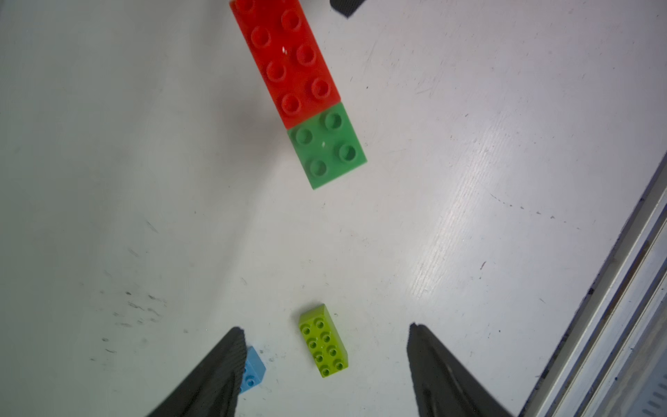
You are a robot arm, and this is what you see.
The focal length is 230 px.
[request] From where this photo was taken, how far away is pixel x=161, y=146 in cm? Number only.
[reply] 25.6
[request] what depth is pixel x=488, y=281 at
In cm, please. Number only.
[reply] 25.9
[request] Pixel x=515, y=402 is how far from pixel x=157, y=309 in cm? Number only.
[reply] 42.8
